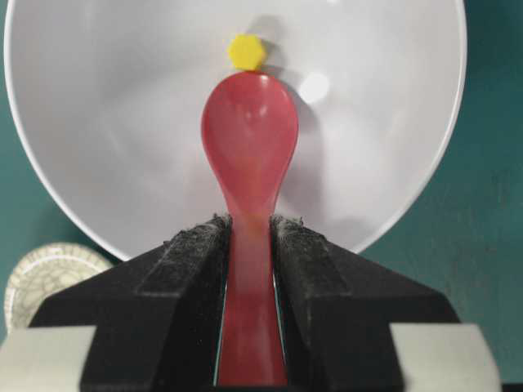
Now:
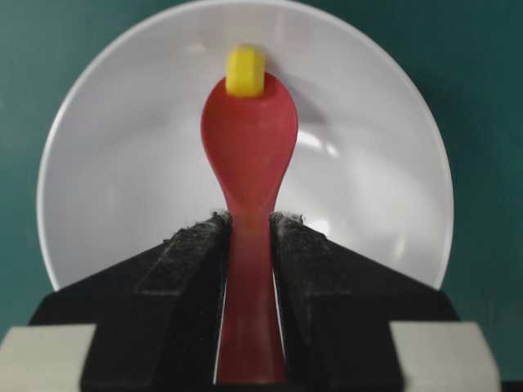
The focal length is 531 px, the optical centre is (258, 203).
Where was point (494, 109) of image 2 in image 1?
out of view
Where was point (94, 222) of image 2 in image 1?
[72, 81]
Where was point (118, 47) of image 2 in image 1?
out of view
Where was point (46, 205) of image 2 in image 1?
[14, 56]
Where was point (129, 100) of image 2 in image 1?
out of view
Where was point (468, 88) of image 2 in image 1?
out of view
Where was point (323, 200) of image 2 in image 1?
[326, 59]
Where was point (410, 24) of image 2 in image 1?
out of view
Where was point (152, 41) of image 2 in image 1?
out of view
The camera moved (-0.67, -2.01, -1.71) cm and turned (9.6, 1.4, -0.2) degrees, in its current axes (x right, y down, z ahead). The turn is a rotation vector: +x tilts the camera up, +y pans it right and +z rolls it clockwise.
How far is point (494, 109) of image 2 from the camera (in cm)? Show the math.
Match in image 1: out of view, so can't triangulate
Depth ~ 24.2 cm
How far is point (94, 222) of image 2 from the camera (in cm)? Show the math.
Match in image 1: (72, 81)
Lens distortion: small
Corrected for the turn = (72, 81) rotated by (-9.6, -1.4, 0.2) degrees = (62, 171)
Parallax in y = 171 - 222 = -51 px
Pixels from centre = 171 - 203 = -32 px
Depth = (focal length * move down - pixels from centre * move ahead) / parallax = (531 * (-2.01) - (-32) * (-1.71)) / (-51) = (-1067.31 - 54.72) / (-51) = -1122.03 / (-51) = 22.0 cm
